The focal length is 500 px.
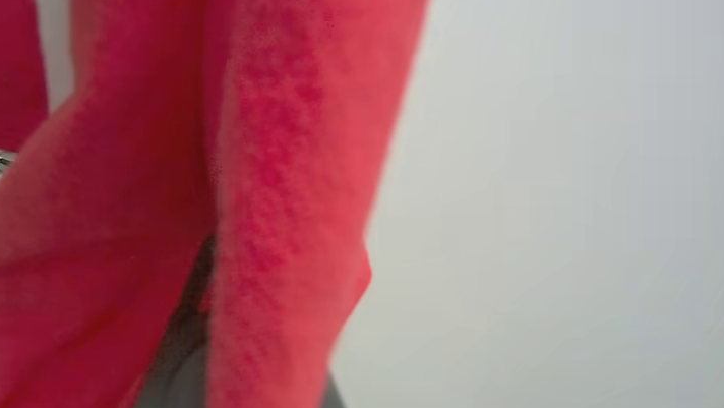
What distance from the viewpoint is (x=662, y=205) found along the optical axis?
1.775 ft

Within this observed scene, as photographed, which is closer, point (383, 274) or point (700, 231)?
point (700, 231)

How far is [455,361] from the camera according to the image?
0.641m

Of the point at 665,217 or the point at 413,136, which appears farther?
the point at 413,136

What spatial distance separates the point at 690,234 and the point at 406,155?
27.9 cm

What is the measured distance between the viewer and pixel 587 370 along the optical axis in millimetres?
590

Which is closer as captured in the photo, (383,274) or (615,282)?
(615,282)

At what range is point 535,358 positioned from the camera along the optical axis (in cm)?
60.7

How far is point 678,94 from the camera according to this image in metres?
0.521

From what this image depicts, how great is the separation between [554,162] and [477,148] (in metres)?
0.076

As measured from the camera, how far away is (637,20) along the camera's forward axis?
1.708 ft

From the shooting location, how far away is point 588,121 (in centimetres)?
54.9

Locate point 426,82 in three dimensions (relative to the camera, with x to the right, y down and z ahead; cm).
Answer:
(6.8, -13.5, 59.2)

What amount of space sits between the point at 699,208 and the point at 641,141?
79 millimetres

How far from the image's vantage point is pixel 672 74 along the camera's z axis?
1.704 ft

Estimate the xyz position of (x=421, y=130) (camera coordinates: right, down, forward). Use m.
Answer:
(0.064, -0.083, 0.605)

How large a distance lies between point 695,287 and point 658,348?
71 millimetres

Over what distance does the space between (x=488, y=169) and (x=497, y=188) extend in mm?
23

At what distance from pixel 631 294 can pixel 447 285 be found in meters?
0.178

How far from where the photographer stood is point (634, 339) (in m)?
0.571

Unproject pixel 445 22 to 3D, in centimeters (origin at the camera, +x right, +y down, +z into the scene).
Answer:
(8.6, -19.4, 57.5)
